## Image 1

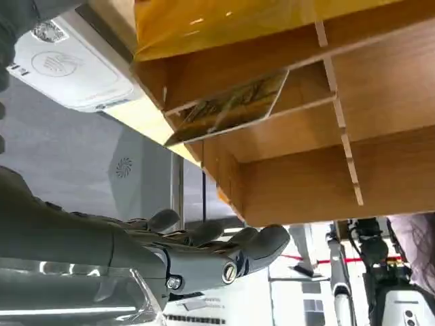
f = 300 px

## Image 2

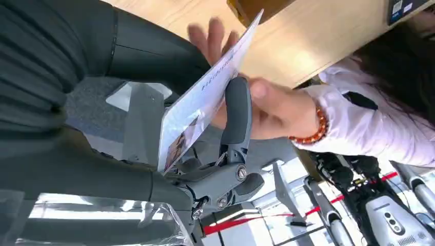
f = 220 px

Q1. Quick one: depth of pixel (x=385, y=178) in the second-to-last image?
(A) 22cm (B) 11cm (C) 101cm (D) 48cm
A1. (A)

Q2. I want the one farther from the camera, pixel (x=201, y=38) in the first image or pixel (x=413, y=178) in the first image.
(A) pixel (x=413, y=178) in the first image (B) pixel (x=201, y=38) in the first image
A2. (A)

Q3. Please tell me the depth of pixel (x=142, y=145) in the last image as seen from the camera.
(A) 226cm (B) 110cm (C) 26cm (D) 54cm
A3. (B)

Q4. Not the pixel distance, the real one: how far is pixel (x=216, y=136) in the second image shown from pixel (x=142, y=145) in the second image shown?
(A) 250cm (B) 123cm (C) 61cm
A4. (B)

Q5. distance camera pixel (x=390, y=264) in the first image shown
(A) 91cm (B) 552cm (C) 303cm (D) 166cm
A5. (D)

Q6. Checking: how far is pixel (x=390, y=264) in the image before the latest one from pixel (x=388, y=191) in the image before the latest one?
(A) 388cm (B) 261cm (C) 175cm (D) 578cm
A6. (C)

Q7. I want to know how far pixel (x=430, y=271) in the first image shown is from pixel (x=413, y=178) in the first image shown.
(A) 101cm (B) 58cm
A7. (B)

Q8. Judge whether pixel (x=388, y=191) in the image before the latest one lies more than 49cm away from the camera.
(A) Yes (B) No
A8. (B)

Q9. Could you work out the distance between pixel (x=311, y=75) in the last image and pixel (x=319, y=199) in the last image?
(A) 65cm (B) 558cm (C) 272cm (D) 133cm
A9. (D)

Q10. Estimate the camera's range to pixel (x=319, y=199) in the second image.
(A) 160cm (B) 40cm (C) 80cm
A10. (A)

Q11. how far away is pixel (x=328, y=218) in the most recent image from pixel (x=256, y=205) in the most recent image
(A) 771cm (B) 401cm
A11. (B)

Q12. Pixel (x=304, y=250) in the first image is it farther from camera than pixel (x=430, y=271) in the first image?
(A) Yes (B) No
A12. (A)

